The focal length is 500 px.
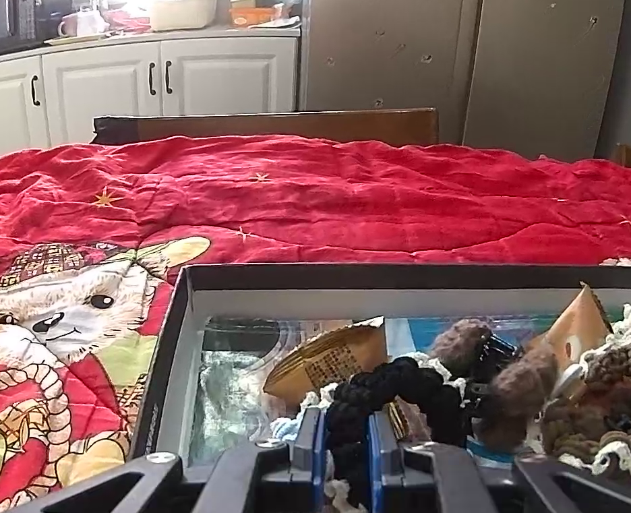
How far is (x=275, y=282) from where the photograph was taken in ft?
0.826

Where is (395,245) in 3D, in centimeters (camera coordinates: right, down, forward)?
(5.6, -0.8, 35.0)

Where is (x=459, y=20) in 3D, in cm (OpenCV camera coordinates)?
(37.1, -63.6, 119.4)

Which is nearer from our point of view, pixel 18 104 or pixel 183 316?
pixel 183 316

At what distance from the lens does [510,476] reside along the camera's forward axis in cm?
8.7

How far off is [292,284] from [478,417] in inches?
4.46

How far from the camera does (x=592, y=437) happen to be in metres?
0.164

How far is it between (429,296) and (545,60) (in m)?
1.287

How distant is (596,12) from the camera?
1.171m

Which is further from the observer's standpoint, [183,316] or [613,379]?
[183,316]

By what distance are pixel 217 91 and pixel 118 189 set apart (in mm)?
1314

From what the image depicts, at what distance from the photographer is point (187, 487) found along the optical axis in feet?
0.274

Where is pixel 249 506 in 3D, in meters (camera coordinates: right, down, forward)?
(-0.012, 0.041, 0.075)

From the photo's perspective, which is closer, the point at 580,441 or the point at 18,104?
the point at 580,441

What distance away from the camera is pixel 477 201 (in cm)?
42.6

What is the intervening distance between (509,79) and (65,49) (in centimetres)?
143.2

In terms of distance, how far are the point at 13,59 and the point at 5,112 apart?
0.674 feet

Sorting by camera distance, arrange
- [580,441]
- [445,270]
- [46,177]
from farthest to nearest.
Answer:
[46,177] → [445,270] → [580,441]

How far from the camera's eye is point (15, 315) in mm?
265

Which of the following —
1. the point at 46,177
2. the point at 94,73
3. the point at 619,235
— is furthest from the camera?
the point at 94,73

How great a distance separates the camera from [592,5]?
45.68 inches

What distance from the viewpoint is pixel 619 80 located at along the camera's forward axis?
1.303m

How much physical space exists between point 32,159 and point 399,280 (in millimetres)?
410
